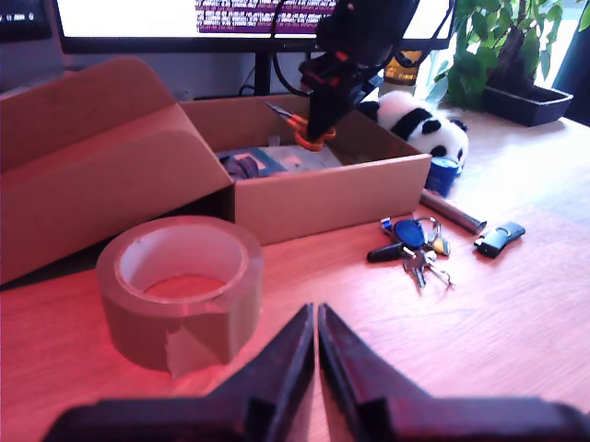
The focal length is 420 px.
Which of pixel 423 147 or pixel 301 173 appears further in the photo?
pixel 423 147

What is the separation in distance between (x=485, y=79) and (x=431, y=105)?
98 millimetres

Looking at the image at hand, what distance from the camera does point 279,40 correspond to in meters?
0.554

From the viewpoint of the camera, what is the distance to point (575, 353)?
307 millimetres

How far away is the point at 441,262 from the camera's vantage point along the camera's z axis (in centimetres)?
38.1

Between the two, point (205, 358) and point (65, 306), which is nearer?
point (205, 358)

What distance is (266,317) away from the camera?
306 millimetres

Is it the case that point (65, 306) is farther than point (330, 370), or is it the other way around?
point (65, 306)

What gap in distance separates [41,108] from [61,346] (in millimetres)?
266

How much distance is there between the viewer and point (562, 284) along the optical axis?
0.371 m

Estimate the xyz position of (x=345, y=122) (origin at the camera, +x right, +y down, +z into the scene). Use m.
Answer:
(0.051, -0.139, 0.541)

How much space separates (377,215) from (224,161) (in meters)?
0.176

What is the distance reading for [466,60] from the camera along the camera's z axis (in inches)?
29.12

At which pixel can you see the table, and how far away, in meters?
(516, 322), 0.327 meters

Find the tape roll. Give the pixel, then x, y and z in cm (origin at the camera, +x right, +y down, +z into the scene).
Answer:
[180, 291], at (-9.6, 4.8, 31.9)

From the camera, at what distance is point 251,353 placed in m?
0.278

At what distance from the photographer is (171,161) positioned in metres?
0.298

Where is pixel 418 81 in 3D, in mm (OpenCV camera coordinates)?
(220, -290, 818)

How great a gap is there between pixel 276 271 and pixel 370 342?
0.327 ft
